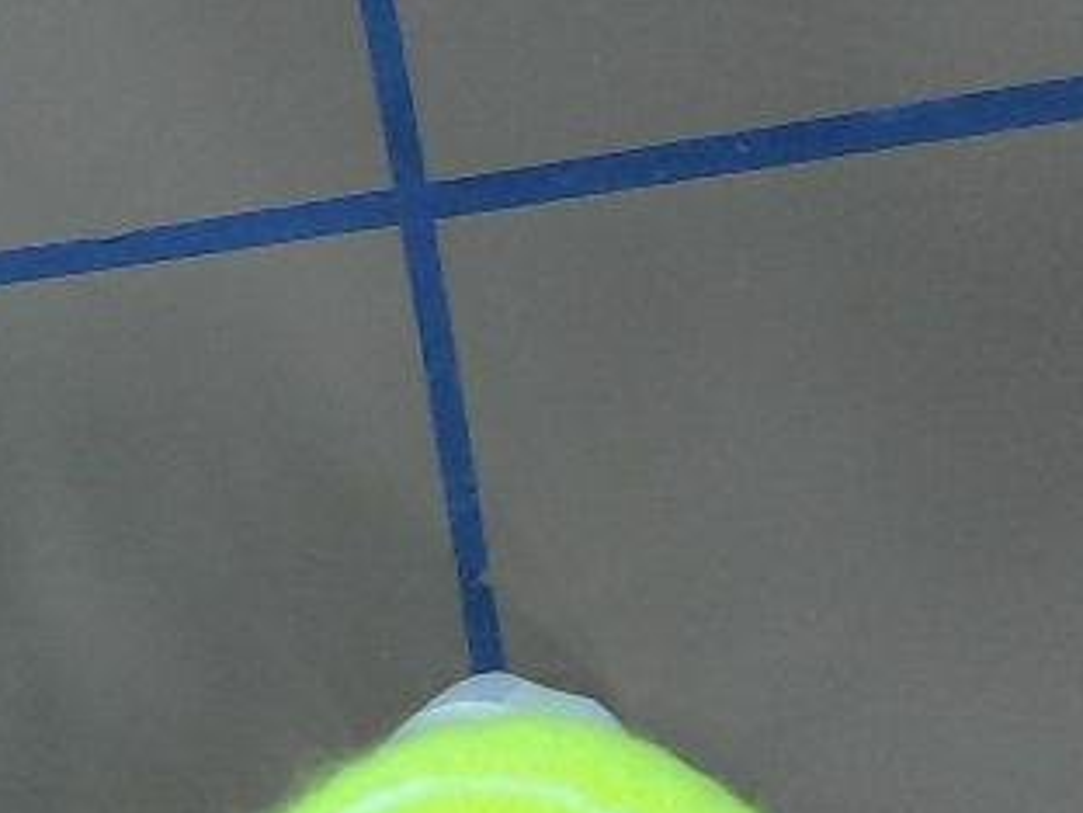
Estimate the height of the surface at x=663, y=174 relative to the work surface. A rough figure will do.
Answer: 0.00 m
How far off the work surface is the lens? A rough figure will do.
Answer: 0.41 m
